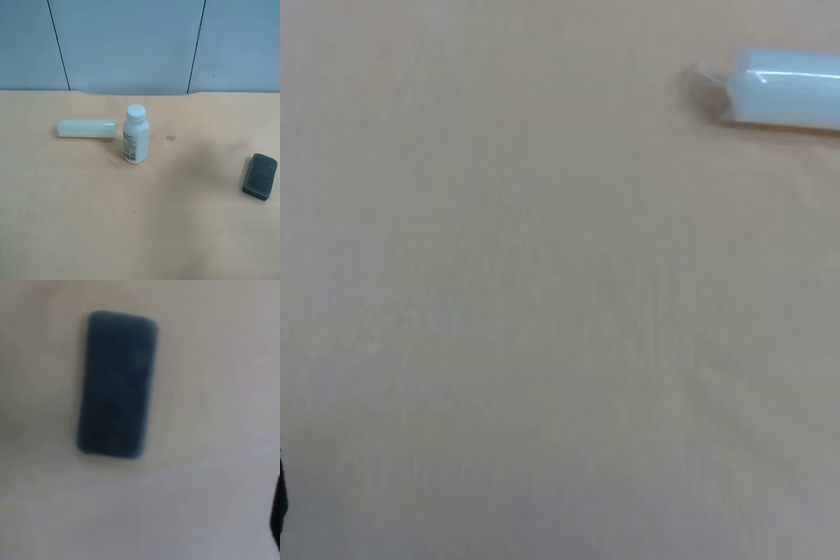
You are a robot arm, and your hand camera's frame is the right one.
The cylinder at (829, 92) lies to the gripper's right.
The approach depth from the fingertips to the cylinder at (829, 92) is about 0.36 meters.
